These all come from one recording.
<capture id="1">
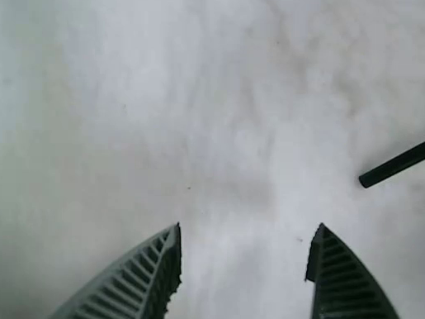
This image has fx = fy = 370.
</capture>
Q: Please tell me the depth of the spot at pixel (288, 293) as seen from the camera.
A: Around 14.0 centimetres
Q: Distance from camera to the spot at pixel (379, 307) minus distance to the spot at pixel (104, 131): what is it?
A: Around -4.8 centimetres
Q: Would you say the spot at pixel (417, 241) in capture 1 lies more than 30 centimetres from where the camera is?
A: No
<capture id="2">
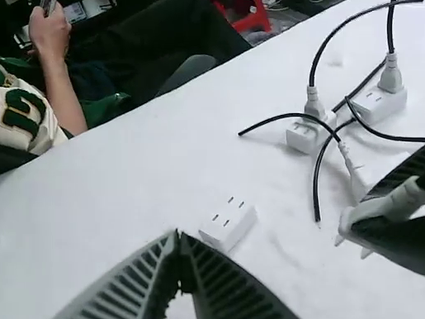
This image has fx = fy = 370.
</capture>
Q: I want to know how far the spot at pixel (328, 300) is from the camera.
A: Around 24.6 centimetres
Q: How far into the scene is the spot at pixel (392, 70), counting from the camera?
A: Around 33.4 centimetres
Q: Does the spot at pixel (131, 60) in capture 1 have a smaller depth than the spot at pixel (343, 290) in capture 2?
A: Yes
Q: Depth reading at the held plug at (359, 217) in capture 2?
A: Around 14.0 centimetres
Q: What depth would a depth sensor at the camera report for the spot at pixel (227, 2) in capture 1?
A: Around 13.1 centimetres
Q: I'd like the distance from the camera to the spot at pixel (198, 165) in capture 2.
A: Around 34.1 centimetres
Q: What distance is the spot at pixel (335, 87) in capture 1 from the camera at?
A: Around 13.1 centimetres
